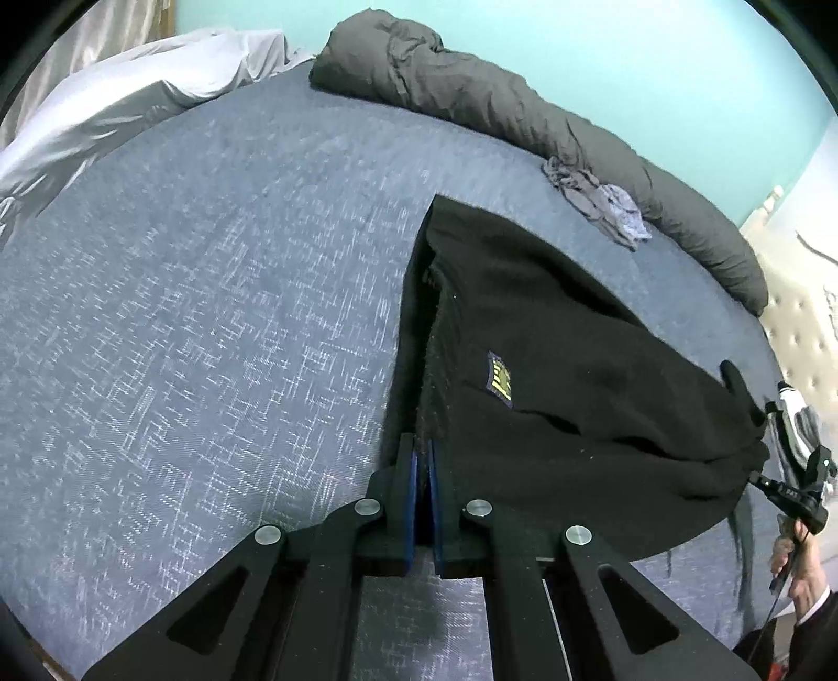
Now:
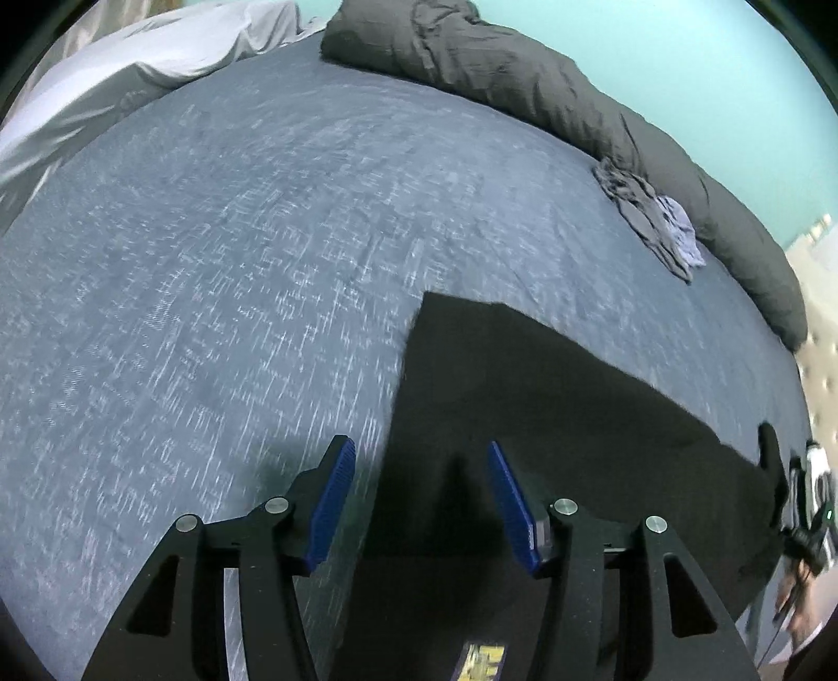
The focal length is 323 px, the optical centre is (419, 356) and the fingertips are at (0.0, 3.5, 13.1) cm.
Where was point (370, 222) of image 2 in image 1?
[370, 200]
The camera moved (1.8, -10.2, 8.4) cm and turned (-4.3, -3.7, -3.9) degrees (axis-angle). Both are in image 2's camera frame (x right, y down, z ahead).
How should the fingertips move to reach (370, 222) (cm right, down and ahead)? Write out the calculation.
Match in image 1: (370, 200)
Lens distortion: too large to triangulate
Depth ≈ 24.8 cm
Right of the camera ≈ -4.1 cm
Down from the camera ≈ -11.0 cm
Offset = (right, down, depth) - fingertips = (-4.1, -11.0, 24.8) - (0.0, 3.5, 13.1) = (-4.1, -14.5, 11.7) cm
Would closing now pinch that exact spot? no
